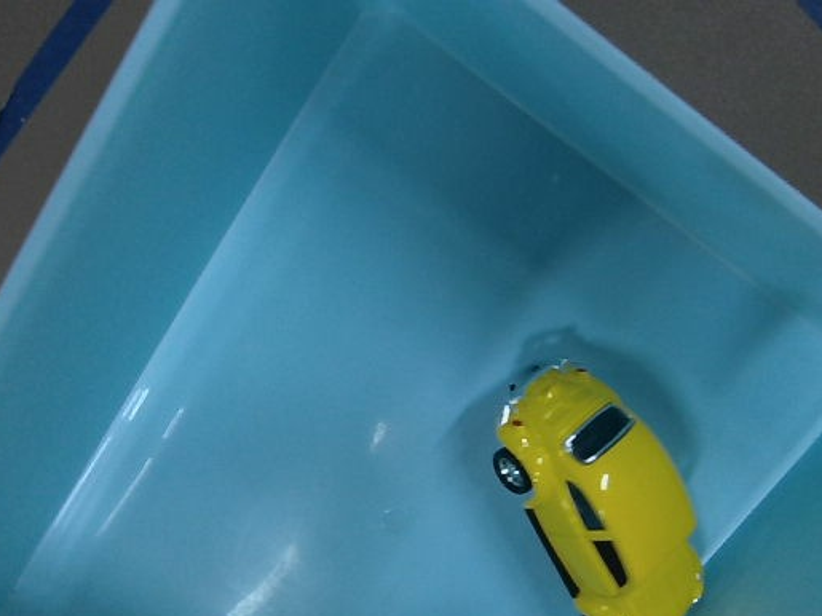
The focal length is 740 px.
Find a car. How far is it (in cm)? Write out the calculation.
Pixel: (607, 509)
Edges: (540, 539), (673, 464)
Span in the image = √((673 - 540)² + (539 - 464)²) = 153 px
Real span ≈ 5.4 cm
Depth = focal length × real span / span in the image = 740 × 5.4 / 153 = 26.1 cm
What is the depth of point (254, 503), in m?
0.28
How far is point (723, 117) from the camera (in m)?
0.26
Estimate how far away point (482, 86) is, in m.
0.25
